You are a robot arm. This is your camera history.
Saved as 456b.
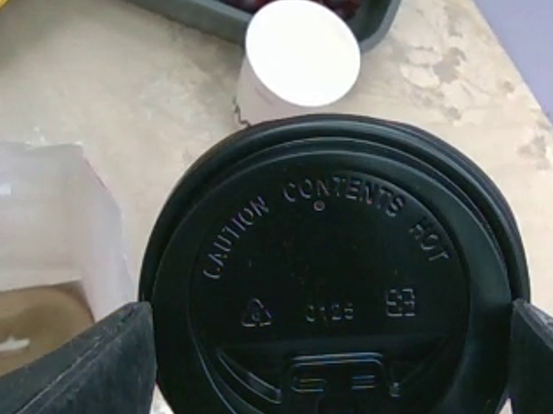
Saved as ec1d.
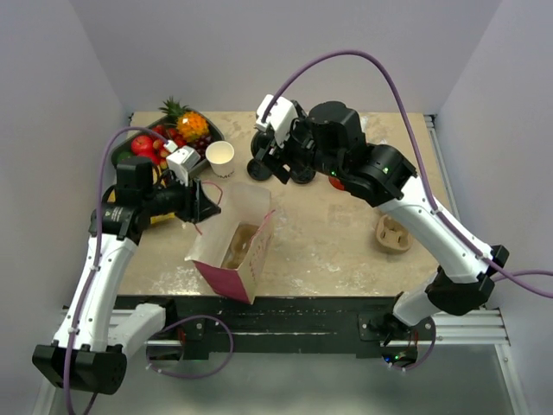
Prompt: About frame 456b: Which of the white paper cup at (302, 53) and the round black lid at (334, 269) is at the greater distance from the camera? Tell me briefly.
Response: the white paper cup

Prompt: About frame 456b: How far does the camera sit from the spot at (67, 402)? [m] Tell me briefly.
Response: I'd estimate 0.10 meters.

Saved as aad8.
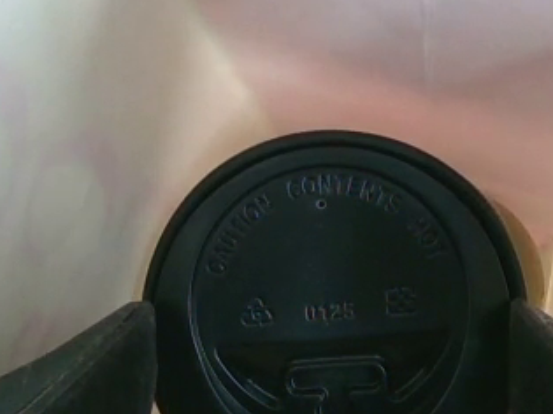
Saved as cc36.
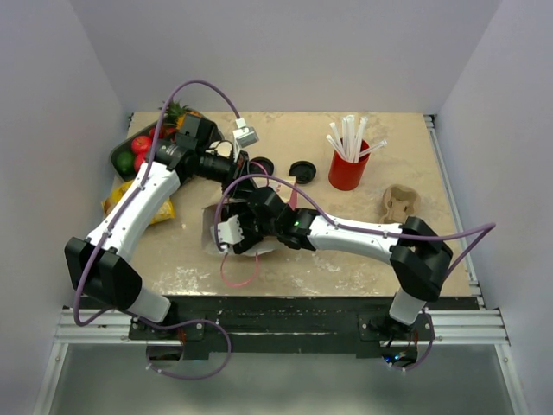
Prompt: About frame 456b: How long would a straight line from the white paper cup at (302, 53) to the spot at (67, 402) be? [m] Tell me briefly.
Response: 0.45 meters or so.

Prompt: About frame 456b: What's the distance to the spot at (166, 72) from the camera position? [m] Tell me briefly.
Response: Somewhere near 0.61 meters.

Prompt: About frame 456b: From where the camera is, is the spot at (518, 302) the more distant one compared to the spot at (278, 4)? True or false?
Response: False.

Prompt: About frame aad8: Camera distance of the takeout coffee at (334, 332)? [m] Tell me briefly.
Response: Roughly 0.14 meters from the viewpoint.

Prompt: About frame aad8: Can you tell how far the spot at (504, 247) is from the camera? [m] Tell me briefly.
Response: About 0.14 meters from the camera.

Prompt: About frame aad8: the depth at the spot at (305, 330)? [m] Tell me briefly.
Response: Approximately 0.14 meters.

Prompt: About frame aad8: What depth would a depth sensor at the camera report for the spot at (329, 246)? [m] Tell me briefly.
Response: I'd estimate 0.14 meters.

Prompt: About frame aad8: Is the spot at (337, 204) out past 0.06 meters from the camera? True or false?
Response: True.

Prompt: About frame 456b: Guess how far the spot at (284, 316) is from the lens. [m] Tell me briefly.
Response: Estimated at 0.14 meters.

